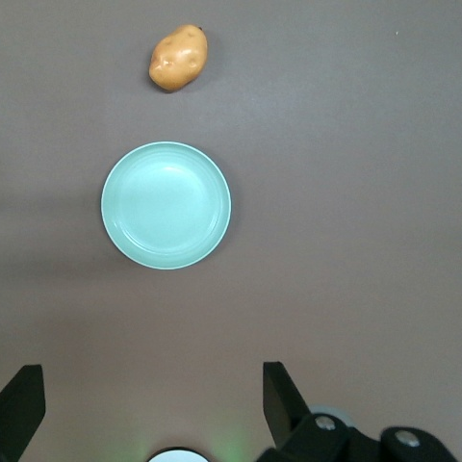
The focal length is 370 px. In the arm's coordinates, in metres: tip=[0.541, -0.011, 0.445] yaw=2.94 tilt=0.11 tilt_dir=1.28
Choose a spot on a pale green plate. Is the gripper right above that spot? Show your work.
Pale green plate: pixel (166, 204)
Going straight down, the gripper lands at: (177, 200)
Gap right in the image ≈ -0.018 m
Gap up in the image ≈ -0.005 m
Image right, in the arm's axes = (cos(yaw), sin(yaw)) = (cos(2.94), sin(2.94)) = (-0.980, 0.200)
Image up, in the arm's axes = (-sin(yaw), cos(yaw)) = (-0.200, -0.980)
Move = gap right × image right + gap up × image up = -0.018 × (-0.980, 0.200) + (-0.005) × (-0.200, -0.980) = (0.019, 0.001) m
New position = tip + move = (0.541, -0.011) + (0.019, 0.001) = (0.560, -0.010) m
Distance to move = √(0.019² + 0.001²) = 0.019 m
Lined up (within 0.02 m)? 0.019 < 0.02, so yes
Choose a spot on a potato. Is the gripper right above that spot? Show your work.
Potato: pixel (178, 59)
Going straight down, the gripper lands at: (177, 200)
Gap right in the image ≈ 0.006 m
Gap up in the image ≈ 0.196 m
Image right, in the arm's axes = (cos(yaw), sin(yaw)) = (cos(2.94), sin(2.94)) = (-0.980, 0.200)
Image up, in the arm's axes = (-sin(yaw), cos(yaw)) = (-0.200, -0.980)
Move = gap right × image right + gap up × image up = 0.006 × (-0.980, 0.200) + 0.196 × (-0.200, -0.980) = (-0.045, -0.191) m
New position = tip + move = (0.541, -0.011) + (-0.045, -0.191) = (0.496, -0.202) m
Distance to move = √((-0.045)² + (-0.191)²) = 0.196 m
Lined up (within 0.02 m)? 0.196 ≥ 0.02, so no
